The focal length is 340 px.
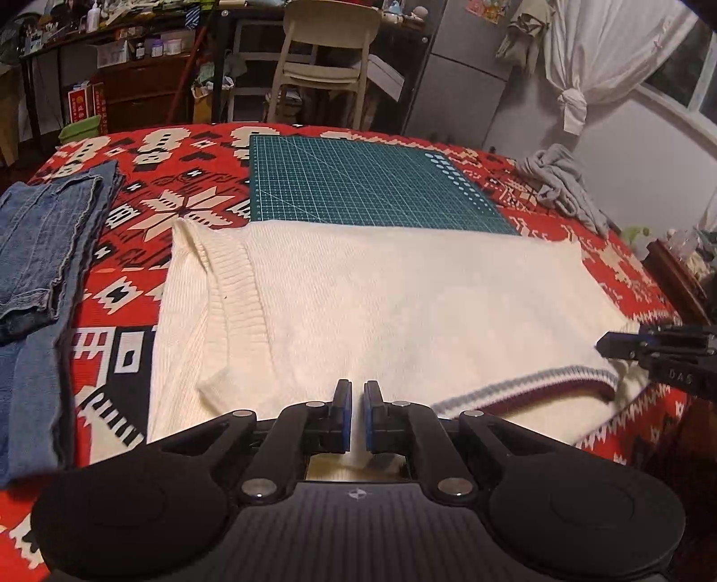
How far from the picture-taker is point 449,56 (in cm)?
123.0

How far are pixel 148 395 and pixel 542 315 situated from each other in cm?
28.9

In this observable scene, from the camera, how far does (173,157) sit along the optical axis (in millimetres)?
325

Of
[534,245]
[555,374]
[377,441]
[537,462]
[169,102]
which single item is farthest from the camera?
[169,102]

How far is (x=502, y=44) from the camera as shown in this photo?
3.753 ft

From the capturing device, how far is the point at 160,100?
1.168 metres

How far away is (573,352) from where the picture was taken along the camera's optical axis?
0.230 meters

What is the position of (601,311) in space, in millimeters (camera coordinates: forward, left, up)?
(278, -251, 1)

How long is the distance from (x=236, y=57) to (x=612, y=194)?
6.246 ft

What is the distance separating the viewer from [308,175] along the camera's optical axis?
0.341 m

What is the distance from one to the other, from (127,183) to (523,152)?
1.814 metres

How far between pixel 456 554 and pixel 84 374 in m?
0.208

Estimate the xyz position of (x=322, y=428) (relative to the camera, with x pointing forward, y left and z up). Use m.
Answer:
(0.097, 0.011, -0.035)

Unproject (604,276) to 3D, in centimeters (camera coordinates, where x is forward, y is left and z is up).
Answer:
(36.3, -33.6, 5.0)

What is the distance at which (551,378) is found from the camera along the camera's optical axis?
0.666 ft

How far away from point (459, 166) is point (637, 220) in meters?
1.089

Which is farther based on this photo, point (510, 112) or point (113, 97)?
point (510, 112)

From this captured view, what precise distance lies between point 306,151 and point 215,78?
49.99 inches

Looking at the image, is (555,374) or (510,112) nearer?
(555,374)

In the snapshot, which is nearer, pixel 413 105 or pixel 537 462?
pixel 537 462

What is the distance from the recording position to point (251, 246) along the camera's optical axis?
218mm

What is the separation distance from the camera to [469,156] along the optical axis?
0.526m

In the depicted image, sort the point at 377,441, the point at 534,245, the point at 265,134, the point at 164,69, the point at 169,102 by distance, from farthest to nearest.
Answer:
1. the point at 169,102
2. the point at 164,69
3. the point at 265,134
4. the point at 534,245
5. the point at 377,441
